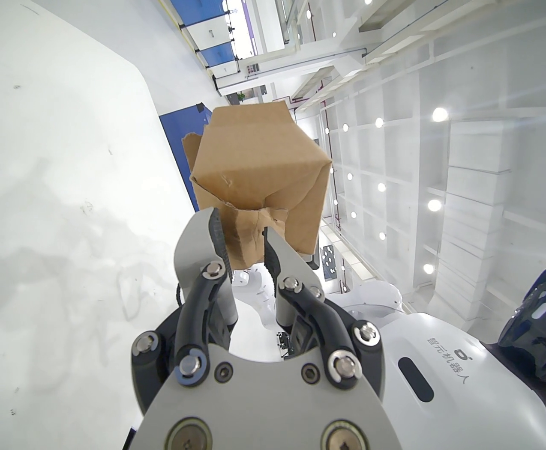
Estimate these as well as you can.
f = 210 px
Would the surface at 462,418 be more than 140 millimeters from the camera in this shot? Yep
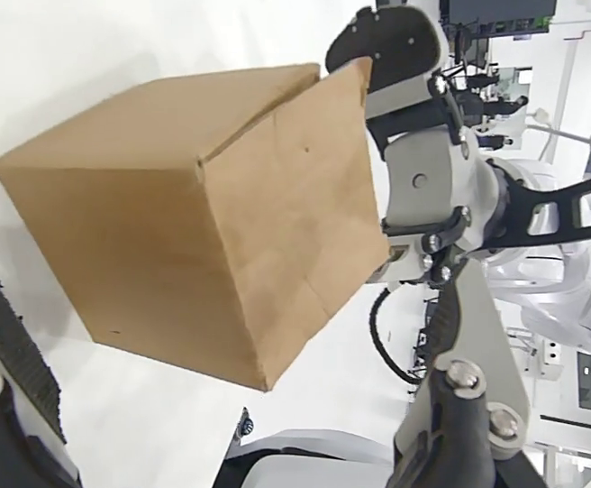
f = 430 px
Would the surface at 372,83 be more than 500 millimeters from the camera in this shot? Nope
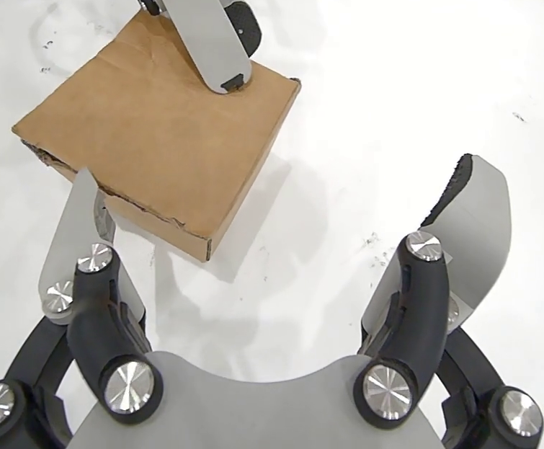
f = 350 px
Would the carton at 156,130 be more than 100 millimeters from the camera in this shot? Yep
